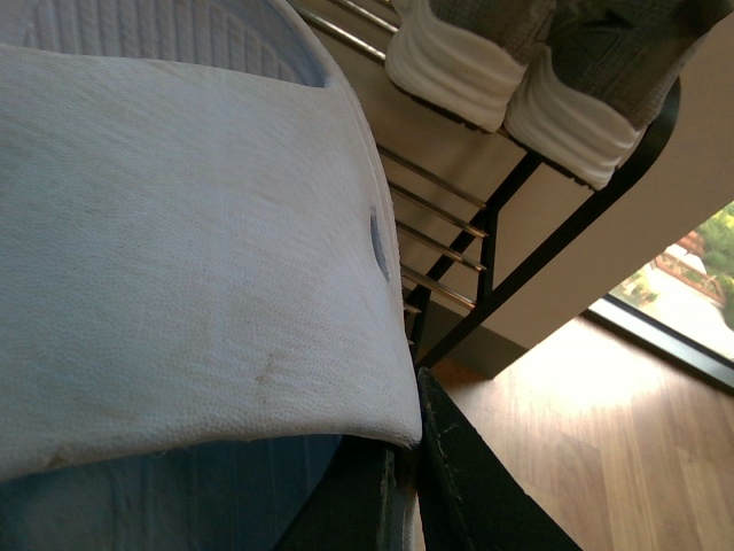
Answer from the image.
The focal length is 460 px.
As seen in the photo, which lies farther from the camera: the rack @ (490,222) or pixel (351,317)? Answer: the rack @ (490,222)
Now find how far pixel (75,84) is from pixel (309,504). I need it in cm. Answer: roughly 7.0 centimetres
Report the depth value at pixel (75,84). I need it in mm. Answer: roughly 68 millimetres
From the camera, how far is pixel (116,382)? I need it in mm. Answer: roughly 55 millimetres
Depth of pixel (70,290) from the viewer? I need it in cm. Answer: roughly 5.8 centimetres
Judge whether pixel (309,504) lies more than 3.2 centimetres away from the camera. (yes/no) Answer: yes
